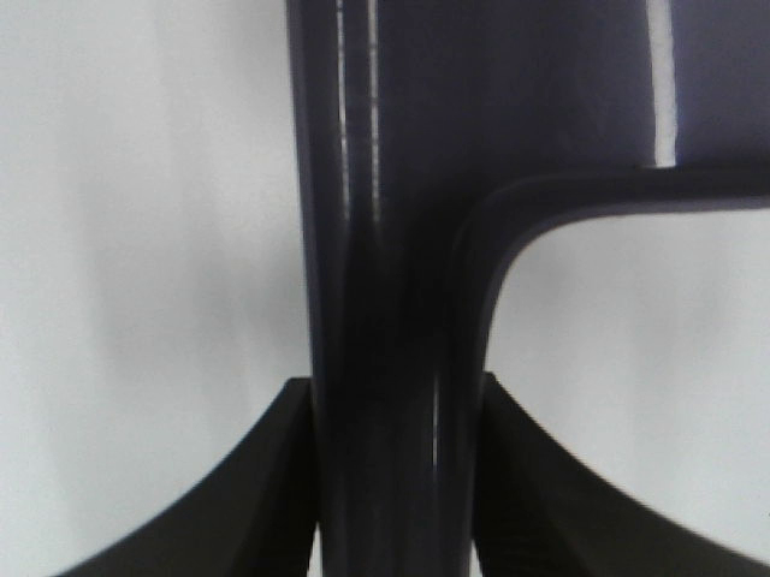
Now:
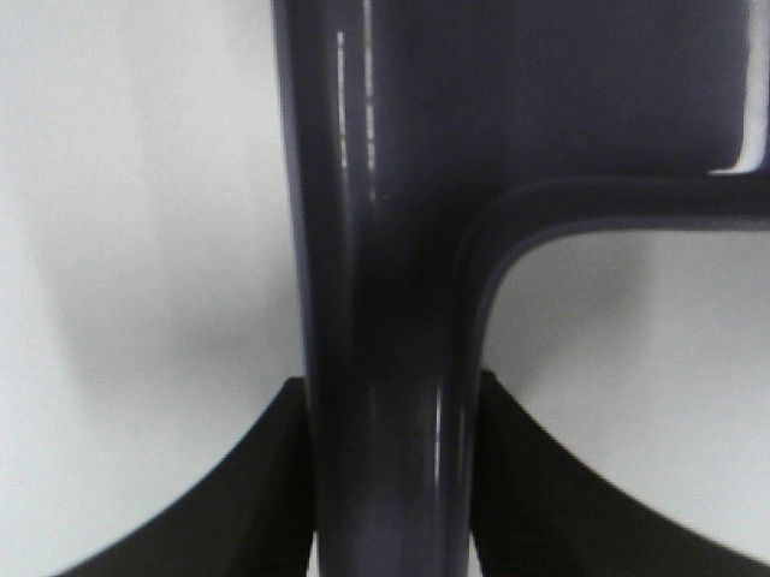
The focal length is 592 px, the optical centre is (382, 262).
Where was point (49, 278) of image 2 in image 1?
[132, 360]
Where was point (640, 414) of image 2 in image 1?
hidden
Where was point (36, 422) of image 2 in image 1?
[98, 474]
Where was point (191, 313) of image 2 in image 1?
[237, 386]
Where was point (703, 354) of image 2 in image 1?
[589, 415]
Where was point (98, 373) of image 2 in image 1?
[157, 433]
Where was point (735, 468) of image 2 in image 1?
hidden
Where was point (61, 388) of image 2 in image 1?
[125, 446]
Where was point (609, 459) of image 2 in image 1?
hidden
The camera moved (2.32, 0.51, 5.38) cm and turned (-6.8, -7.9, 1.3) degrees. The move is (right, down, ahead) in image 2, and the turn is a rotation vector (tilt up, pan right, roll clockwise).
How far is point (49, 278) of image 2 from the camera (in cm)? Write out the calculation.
Match in image 1: (132, 360)
Lens distortion: small
With the camera's turn undone = (132, 360) rotated by (6.8, 7.9, -1.3) degrees = (227, 290)
Shift in x = 227 - 49 = 178 px
Pixels from centre = 227 - 382 = -155 px
Depth = (focal length × move right - pixels from centre × move ahead) / shift = (592 × 2.32 - (-155) × 5.38) / 178 = (1373.44 - (-833.9)) / 178 = 2207.34 / 178 = 12.4 cm
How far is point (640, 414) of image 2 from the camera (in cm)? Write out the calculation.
Match in image 1: hidden, so can't triangulate
Depth by eye ≈ 12.6 cm
